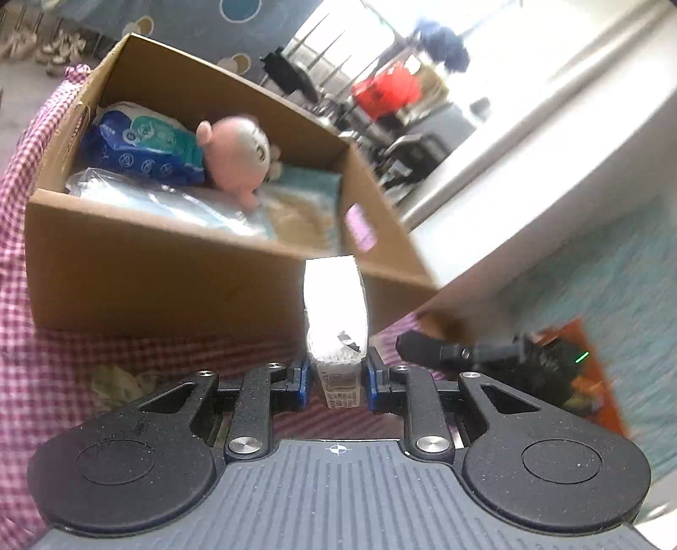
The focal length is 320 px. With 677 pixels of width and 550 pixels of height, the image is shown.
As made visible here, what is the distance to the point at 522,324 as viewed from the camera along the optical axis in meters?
1.323

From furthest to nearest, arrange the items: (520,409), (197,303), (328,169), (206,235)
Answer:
(328,169) → (197,303) → (206,235) → (520,409)

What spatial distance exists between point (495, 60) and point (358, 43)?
91.3 centimetres

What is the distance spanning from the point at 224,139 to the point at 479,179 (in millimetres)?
996

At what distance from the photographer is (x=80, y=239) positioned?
0.107 meters

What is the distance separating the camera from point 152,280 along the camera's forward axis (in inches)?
6.00

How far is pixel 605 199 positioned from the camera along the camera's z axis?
0.951 metres

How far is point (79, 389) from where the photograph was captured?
140mm

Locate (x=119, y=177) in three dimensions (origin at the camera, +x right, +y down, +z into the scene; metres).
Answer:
(-0.201, -0.093, 0.229)

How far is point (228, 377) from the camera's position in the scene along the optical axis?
231mm

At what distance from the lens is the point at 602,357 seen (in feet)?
3.326

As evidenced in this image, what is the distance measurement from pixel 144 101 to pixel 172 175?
0.368ft

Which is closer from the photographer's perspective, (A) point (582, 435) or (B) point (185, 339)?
(A) point (582, 435)

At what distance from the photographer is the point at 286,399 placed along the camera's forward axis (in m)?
0.096

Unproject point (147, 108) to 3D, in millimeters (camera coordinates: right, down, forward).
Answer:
(-223, -199, 278)

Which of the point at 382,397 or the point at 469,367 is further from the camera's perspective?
the point at 469,367

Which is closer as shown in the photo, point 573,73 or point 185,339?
point 185,339

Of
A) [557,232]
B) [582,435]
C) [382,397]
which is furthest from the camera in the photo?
[557,232]

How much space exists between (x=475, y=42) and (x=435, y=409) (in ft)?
8.086

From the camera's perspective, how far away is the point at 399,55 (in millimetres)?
1507

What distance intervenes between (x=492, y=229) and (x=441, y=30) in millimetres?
1054

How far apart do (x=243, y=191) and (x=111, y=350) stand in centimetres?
22.6

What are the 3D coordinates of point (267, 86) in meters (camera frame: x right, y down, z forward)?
(-0.404, -1.075, 1.496)
